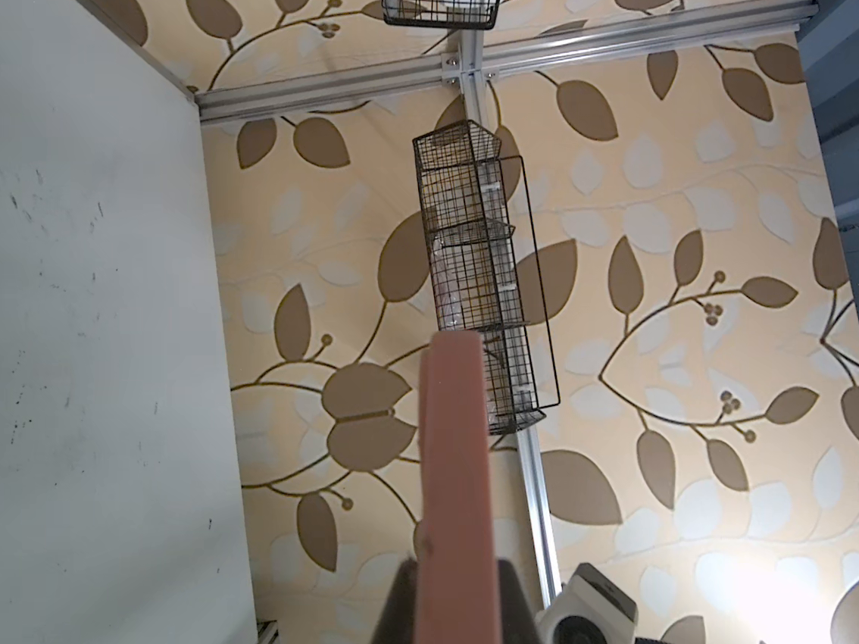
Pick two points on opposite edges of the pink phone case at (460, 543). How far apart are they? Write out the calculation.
Physical size ≈ 1.1 cm
Opposite edges: (420, 543), (492, 543)
Apparent size = 492 − 420 = 72 px
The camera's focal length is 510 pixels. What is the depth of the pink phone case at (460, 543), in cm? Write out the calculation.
Distance = focal length × physical size / apparent size = 510 × 1.1 / 72 = 7.8 cm
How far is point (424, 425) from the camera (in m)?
0.097
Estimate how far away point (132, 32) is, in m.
0.618
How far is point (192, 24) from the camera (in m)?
0.623
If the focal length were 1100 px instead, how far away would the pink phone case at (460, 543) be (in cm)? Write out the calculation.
Distance = focal length × physical size / apparent size = 1100 × 1.1 / 72 = 16.8 cm
